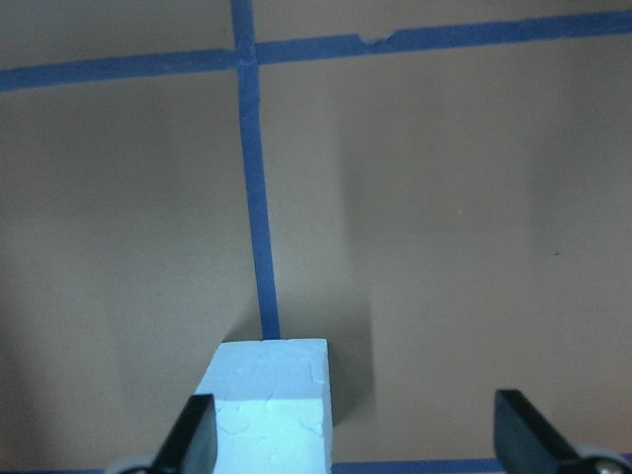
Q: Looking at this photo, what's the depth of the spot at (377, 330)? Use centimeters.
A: 25
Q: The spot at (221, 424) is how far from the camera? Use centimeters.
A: 20
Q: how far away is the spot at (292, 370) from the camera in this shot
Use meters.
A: 0.22
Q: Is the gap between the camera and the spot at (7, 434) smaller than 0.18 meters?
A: No.
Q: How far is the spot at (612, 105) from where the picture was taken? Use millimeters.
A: 217
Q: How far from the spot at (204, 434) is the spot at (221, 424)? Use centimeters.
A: 8
